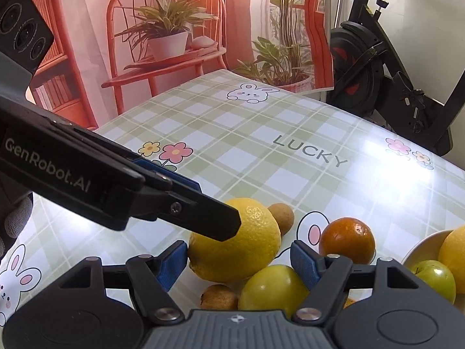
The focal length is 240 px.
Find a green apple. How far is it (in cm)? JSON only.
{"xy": [432, 271], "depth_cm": 11.2}
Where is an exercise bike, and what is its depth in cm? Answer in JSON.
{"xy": [362, 47], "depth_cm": 81.2}
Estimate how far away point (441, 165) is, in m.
0.250
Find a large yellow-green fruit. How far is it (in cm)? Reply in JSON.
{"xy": [236, 258], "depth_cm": 12.8}
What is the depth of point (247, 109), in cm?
35.2
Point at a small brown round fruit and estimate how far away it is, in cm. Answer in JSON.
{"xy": [347, 236], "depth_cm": 14.7}
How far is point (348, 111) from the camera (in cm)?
105.2
